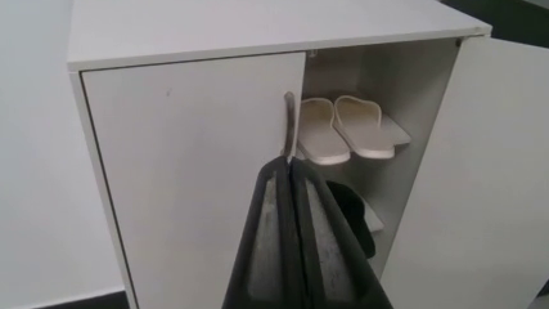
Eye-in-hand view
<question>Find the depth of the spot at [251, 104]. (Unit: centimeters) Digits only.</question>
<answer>52.9</answer>
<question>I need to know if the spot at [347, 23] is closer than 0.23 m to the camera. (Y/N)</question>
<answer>N</answer>
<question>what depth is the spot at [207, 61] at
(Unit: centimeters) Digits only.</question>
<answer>47.8</answer>
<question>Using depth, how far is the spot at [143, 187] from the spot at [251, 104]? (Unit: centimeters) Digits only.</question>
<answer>17.5</answer>
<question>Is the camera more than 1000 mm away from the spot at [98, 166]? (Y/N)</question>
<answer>N</answer>
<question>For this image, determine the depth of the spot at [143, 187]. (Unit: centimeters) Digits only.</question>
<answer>53.7</answer>
